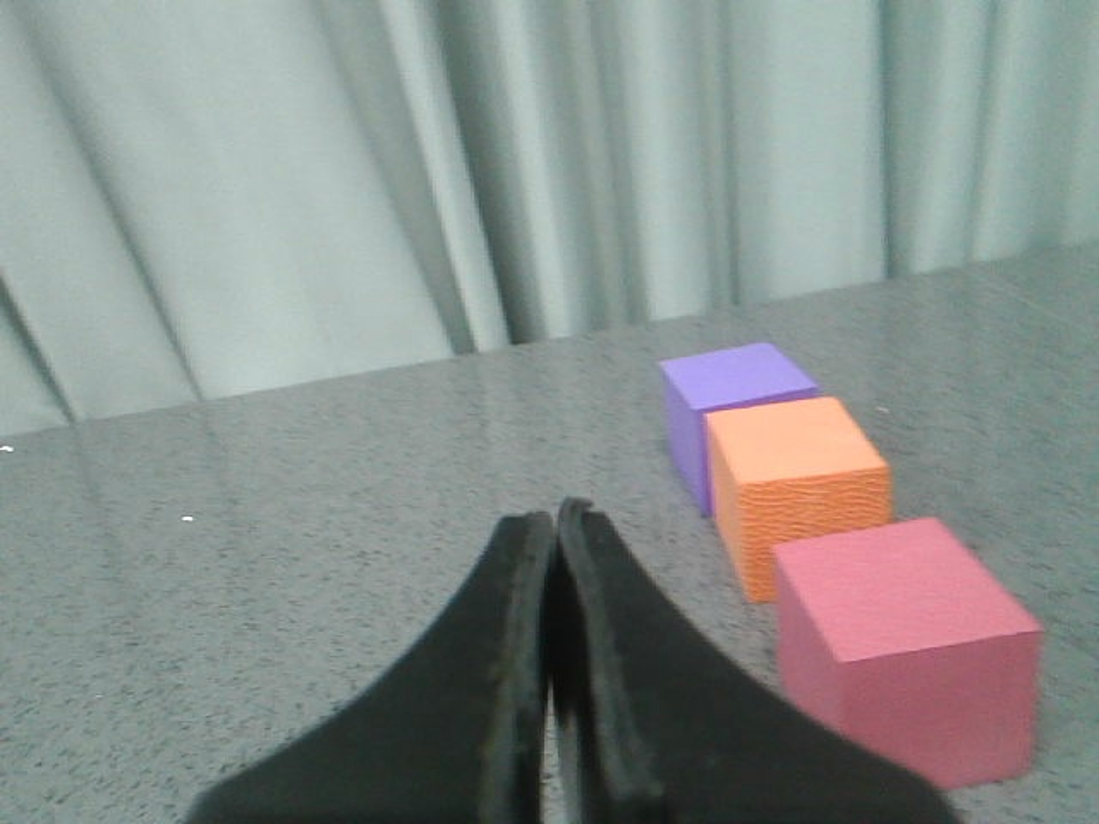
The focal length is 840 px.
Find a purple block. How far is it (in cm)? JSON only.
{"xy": [746, 376], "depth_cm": 41.9}
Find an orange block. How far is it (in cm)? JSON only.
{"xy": [799, 472], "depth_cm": 33.4}
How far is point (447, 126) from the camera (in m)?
0.592
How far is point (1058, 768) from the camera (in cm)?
26.6
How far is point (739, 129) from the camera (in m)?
0.650
